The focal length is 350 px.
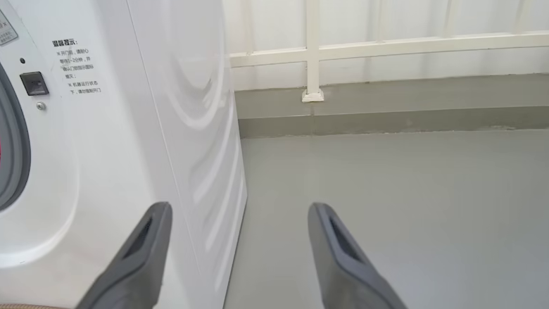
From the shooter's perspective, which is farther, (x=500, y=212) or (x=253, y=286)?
(x=500, y=212)

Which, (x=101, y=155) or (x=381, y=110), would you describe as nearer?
(x=101, y=155)

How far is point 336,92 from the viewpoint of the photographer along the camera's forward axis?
1335 mm

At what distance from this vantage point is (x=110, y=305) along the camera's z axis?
0.07m

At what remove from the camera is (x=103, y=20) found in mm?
267

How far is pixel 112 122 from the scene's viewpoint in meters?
0.30

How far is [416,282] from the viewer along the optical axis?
0.66 m

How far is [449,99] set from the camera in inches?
46.76

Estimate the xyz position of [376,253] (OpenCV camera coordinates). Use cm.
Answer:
(20.9, 20.6, 73.0)

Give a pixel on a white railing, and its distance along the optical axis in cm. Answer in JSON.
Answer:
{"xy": [411, 41], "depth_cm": 120.4}

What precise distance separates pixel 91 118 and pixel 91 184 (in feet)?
0.26

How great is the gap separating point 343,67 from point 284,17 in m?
0.30

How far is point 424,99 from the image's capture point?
1.21m

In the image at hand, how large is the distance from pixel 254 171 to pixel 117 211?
0.69 meters

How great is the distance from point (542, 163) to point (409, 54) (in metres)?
0.56

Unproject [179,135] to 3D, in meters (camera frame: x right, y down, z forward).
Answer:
(-0.119, -0.024, 0.419)

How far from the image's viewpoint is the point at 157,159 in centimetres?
35.3
